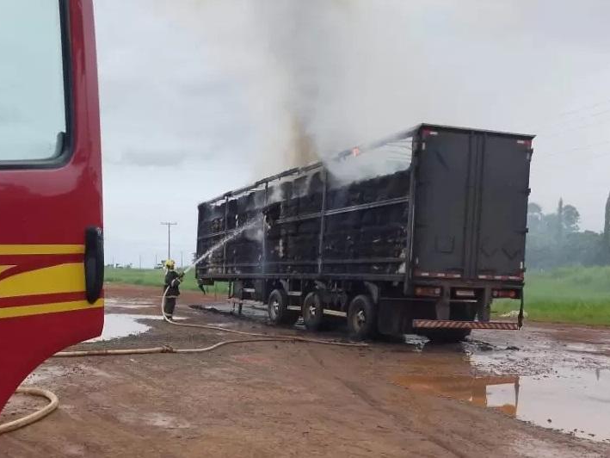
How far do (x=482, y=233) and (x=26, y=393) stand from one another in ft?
24.9

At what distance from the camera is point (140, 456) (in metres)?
4.74

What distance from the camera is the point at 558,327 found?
18.2m

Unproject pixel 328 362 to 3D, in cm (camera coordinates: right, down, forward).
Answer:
(34, 195, 967)

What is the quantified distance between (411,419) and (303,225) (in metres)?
8.39

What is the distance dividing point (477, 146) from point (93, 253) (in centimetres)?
951

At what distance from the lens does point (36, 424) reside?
5.47 metres

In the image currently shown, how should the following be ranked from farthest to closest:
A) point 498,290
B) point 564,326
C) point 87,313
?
point 564,326 → point 498,290 → point 87,313

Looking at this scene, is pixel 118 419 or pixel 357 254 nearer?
pixel 118 419

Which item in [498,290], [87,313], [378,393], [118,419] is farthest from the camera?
[498,290]

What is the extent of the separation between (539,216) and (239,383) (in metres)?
62.0

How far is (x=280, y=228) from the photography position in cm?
1536

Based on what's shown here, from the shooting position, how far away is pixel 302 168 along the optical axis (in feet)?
47.4

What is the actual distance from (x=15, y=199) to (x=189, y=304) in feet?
77.4

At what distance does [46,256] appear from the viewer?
7.96 feet

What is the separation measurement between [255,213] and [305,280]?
3.15 metres

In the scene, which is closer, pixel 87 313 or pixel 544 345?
pixel 87 313

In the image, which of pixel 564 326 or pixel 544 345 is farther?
pixel 564 326

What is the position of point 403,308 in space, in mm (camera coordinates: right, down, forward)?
(1725, 1400, 11652)

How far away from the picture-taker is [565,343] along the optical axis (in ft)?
44.7

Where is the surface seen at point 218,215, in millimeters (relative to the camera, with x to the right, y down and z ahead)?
(-2574, -395, 19675)

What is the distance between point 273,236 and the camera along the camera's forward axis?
1575cm

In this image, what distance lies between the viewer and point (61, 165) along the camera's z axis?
2.49 m
